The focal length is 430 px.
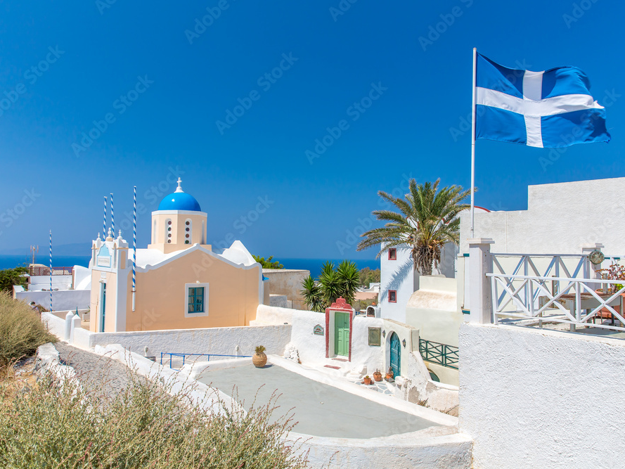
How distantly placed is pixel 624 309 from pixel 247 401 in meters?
7.11

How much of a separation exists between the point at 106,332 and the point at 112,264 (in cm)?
307

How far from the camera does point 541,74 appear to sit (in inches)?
372

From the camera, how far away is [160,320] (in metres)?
16.3

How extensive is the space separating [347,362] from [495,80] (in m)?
10.2

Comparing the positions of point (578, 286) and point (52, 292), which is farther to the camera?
point (52, 292)

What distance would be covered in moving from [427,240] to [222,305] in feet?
32.1

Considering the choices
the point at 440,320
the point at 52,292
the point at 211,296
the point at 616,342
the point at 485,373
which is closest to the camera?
the point at 616,342

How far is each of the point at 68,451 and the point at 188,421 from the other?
135 cm

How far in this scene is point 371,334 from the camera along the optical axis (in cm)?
1492

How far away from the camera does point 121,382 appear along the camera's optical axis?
28.6 feet

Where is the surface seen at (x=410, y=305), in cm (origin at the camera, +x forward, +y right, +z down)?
(1562, 357, 259)

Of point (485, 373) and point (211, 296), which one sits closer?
point (485, 373)

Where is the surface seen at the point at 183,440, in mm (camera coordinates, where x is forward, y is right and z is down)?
(4078, -1254, 1997)

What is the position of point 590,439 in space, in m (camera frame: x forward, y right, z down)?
(5.08, 3.24, 2.39)

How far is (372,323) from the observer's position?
49.2ft

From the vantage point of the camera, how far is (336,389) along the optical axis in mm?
9336

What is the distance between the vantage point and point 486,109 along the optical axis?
30.6ft

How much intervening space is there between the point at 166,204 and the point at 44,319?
21.5 ft

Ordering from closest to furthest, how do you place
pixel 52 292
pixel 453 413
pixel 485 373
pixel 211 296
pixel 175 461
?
pixel 175 461 → pixel 485 373 → pixel 453 413 → pixel 211 296 → pixel 52 292

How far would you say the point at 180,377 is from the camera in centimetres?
919

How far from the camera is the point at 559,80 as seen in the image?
930 cm

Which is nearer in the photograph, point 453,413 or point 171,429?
point 171,429
